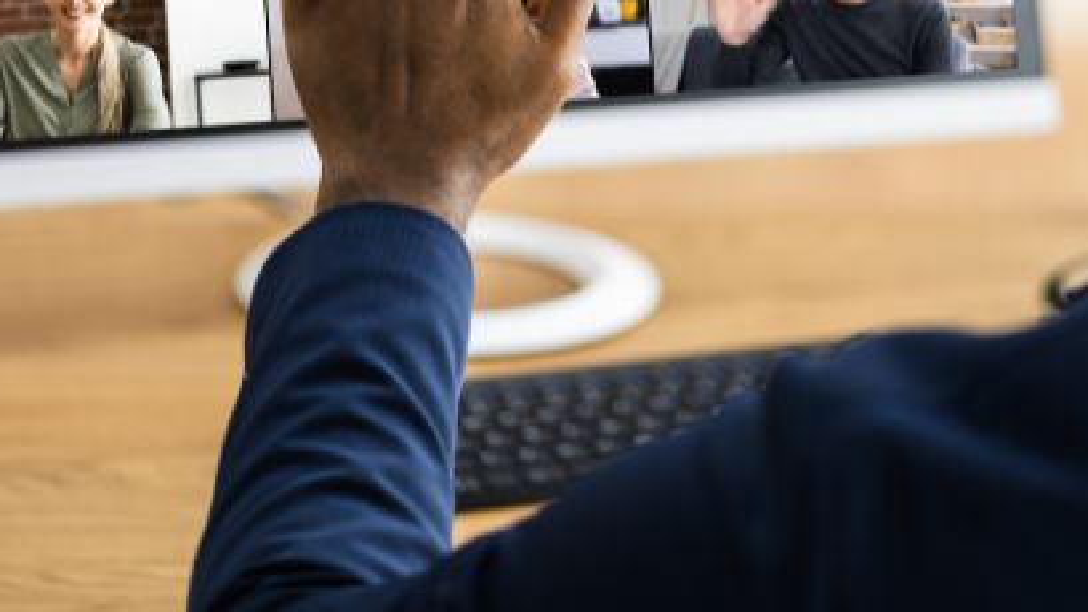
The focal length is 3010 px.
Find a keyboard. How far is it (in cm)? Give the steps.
Position in the image: (589, 419)
Edge pixels: (458, 461), (831, 347)
Size in pixels = √((831 − 458)² + (461 − 347)²) = 390 px
True size ≈ 16.5 cm
Distance from the camera = focal length × true size ÷ size in pixels = 3010 × 16.5 ÷ 390 = 127.3 cm
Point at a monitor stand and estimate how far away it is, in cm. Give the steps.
Position in the image: (559, 315)
Edge pixels: (240, 272), (661, 288)
Size in pixels = √((661 − 240)² + (288 − 272)²) = 421 px
True size ≈ 20.0 cm
Distance from the camera = focal length × true size ÷ size in pixels = 3010 × 20.0 ÷ 421 = 143.0 cm
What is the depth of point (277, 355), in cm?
102.4
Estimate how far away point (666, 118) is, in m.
1.310
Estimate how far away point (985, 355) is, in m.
0.885
